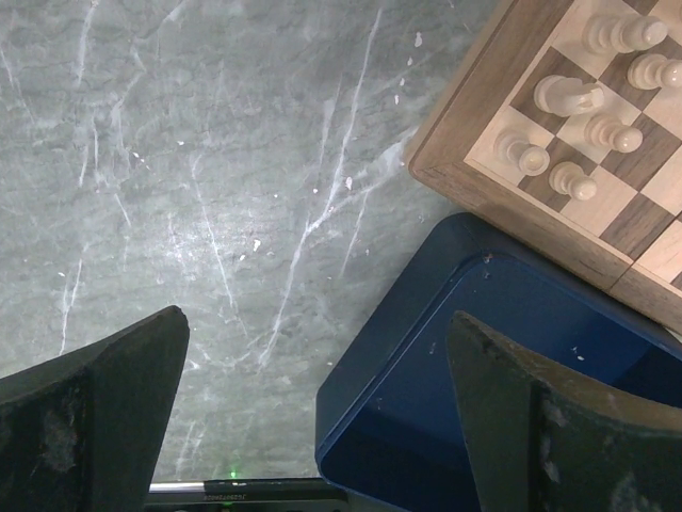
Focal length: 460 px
Question: Could you figure out which of the stone table @ (97, 160) and the navy tray @ (523, 303) is farther away? Use a full sentence.
Answer: Of the stone table @ (97, 160) and the navy tray @ (523, 303), the more remote from the camera is the navy tray.

Question: i need the depth for pixel (582, 336)
I need it in cm. Use a full sentence.
Answer: From the lens, pixel (582, 336) is about 31.6 centimeters away.

Question: How far away from the viewer does pixel (524, 193) sit in cm? Use a full sentence.
Answer: Along the camera's viewing axis, pixel (524, 193) is 24.6 centimeters out.

Question: How far away does pixel (47, 25) sit from the point where this was shot in cm? Use a full sentence.
Answer: In this image, the depth of pixel (47, 25) is roughly 22.6 centimeters.

